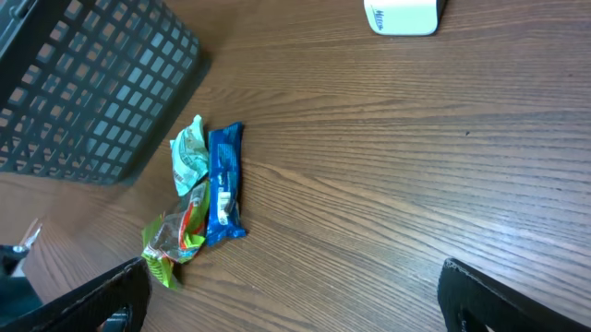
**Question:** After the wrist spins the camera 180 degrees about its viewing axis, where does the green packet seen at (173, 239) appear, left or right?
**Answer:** Right.

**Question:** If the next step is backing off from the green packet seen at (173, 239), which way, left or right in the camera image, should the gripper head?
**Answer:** Right.

